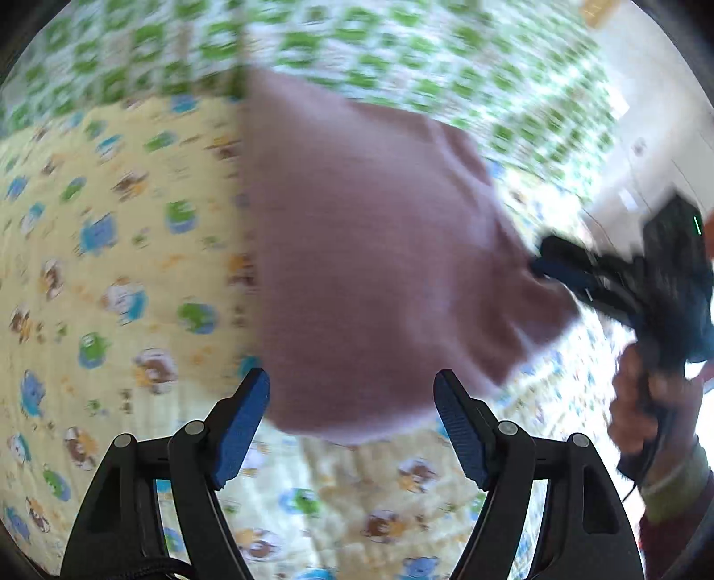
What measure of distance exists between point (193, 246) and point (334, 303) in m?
0.11

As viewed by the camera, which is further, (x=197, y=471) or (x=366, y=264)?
(x=366, y=264)

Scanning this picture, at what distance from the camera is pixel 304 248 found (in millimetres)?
166

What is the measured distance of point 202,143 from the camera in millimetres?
196

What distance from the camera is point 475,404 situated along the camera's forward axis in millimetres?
83

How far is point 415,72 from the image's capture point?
0.793 feet

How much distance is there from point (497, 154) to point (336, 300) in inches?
16.59

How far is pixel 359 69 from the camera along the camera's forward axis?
0.23 m

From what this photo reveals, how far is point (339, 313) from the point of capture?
161 millimetres

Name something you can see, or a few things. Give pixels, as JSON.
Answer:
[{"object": "yellow bear-print sheet", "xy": [112, 290]}, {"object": "small pink knitted garment", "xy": [379, 250]}]

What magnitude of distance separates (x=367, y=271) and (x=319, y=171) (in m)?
0.08

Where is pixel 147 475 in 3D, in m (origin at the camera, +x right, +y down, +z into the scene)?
(-0.061, 0.053, 0.052)

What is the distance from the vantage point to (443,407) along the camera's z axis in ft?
0.32

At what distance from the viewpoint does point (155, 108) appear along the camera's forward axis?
0.583 feet

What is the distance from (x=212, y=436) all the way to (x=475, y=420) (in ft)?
0.27

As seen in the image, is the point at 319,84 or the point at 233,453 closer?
the point at 233,453

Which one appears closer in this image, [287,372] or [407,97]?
[287,372]

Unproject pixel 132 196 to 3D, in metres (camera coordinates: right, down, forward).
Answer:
(-0.177, -0.083, 0.157)
